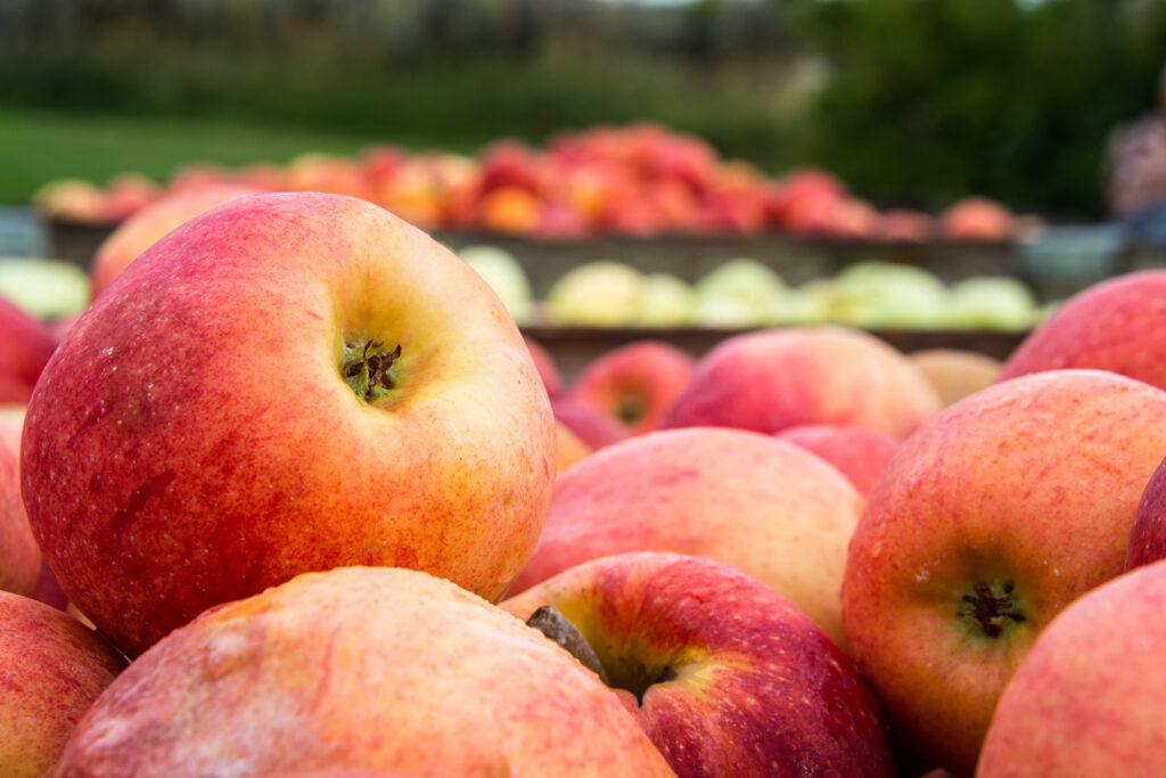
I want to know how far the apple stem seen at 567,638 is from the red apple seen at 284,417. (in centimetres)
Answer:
6.3 cm
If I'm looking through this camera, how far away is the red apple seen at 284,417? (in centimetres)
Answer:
27.4 cm
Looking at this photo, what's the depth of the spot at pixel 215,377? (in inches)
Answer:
10.8 in
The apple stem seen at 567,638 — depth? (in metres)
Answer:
0.297 m
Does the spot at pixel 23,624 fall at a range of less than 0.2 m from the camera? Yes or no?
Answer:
no
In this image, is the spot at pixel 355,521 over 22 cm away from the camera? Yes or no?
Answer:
yes
